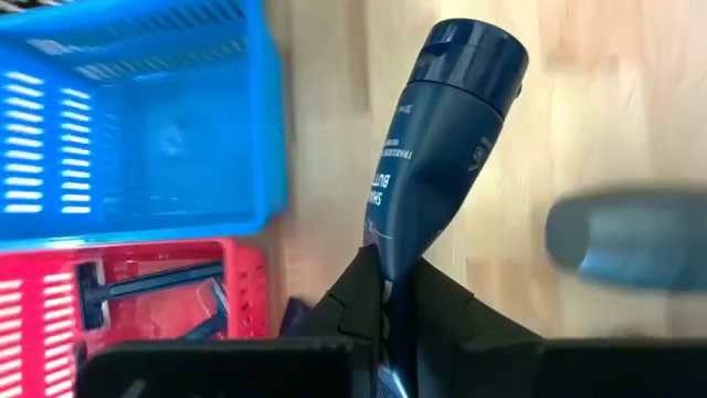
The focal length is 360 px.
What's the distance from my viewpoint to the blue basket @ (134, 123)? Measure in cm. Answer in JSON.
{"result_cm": 21.8}

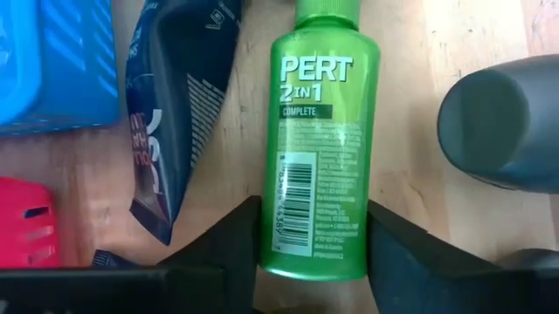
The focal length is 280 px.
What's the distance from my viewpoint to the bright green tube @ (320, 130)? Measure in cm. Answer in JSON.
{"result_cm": 8.6}

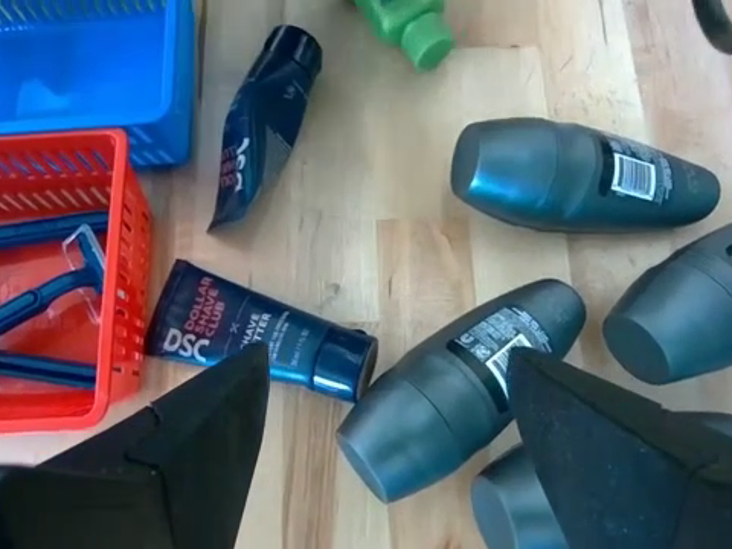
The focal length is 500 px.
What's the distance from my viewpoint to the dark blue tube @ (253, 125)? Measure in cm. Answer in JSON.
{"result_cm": 21.2}

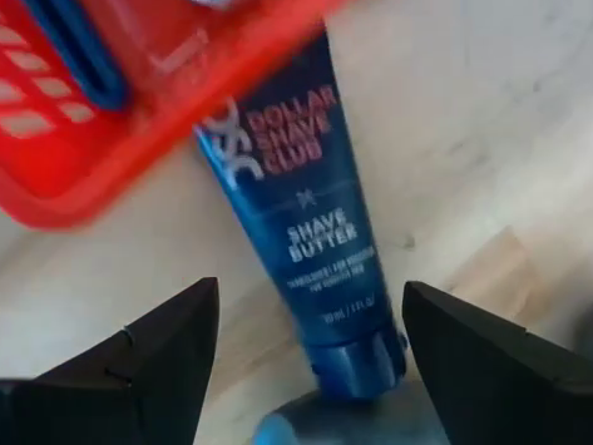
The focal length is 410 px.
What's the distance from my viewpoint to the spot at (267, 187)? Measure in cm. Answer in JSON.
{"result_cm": 10.7}

